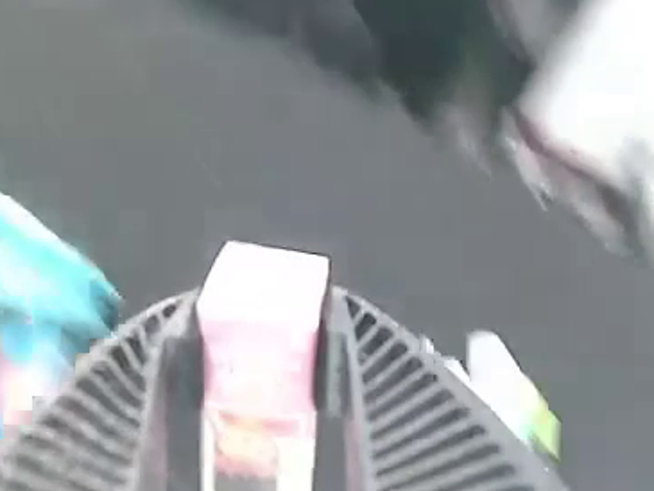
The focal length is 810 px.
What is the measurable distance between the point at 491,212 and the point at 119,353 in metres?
0.381

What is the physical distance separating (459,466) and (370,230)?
336 mm

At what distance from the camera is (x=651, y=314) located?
464 mm

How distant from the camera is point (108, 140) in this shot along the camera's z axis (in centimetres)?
40.3

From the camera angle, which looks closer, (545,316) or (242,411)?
(242,411)

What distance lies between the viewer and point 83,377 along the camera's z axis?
0.340ft

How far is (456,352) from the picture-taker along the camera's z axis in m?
0.401

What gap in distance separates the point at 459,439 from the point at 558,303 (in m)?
0.365

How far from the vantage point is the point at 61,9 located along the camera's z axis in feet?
1.457

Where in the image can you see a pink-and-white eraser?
(262, 470)

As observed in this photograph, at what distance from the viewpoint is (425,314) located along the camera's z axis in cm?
40.8

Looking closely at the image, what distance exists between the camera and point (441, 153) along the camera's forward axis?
1.585 feet

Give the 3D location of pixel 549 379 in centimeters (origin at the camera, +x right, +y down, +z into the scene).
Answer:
(11.1, 6.7, 41.1)

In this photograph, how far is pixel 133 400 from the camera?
0.101m

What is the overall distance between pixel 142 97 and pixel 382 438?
1.179ft

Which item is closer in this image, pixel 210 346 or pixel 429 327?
pixel 210 346

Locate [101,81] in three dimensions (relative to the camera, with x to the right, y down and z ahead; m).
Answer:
(-0.120, -0.087, 0.424)
